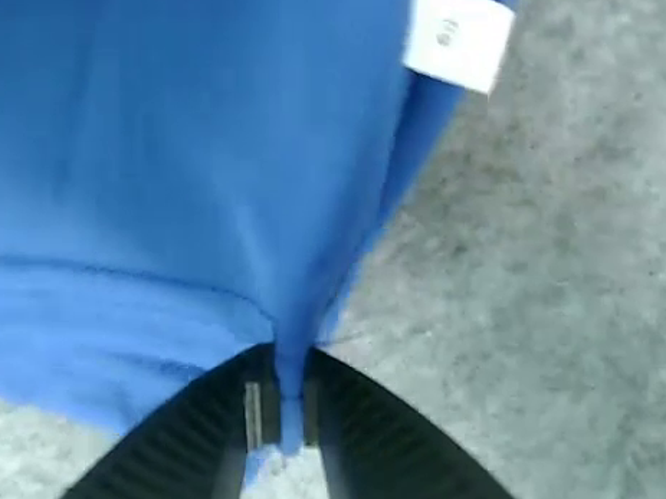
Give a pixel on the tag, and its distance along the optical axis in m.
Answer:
(456, 35), 0.111 m

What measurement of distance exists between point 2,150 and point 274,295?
0.056 m

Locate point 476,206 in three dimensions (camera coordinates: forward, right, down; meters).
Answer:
(0.139, 0.031, -0.009)

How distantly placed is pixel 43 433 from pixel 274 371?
0.223ft

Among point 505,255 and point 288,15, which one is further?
point 505,255

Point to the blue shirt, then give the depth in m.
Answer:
(110, 135), 0.118 m

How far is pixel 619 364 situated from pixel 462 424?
41 mm

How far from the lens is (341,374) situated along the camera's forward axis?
0.122 metres

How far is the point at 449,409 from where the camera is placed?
16.2 cm

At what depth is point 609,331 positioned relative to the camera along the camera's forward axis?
0.510 feet

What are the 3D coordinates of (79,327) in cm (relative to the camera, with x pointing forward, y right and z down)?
(13.2, -5.1, 1.6)

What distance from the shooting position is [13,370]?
0.135m

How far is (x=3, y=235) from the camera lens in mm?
123

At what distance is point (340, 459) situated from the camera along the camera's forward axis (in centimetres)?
10.2

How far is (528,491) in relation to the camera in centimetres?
17.3

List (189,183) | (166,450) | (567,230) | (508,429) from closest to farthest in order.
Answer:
(166,450) < (189,183) < (567,230) < (508,429)

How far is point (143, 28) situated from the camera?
111 millimetres

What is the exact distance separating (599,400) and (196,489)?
0.111 metres

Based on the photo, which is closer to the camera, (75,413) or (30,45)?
(30,45)
